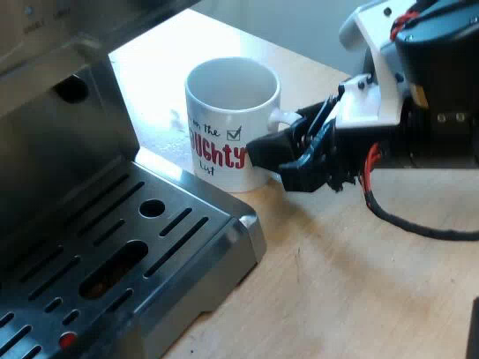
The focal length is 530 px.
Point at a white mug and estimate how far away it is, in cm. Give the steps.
Location: (232, 92)
Edge pixels: (238, 57), (250, 189)
Size in the image = sqrt((250 - 238)^2 + (189 - 57)^2) = 133 px
Real size: about 11.6 cm
Distance = focal length * real size / size in the image = 530 * 11.6 / 133 = 46.2 cm
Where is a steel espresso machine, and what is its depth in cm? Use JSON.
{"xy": [120, 247], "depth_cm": 37.2}
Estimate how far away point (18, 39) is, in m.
0.193
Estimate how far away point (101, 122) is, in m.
0.393
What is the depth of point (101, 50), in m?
0.229
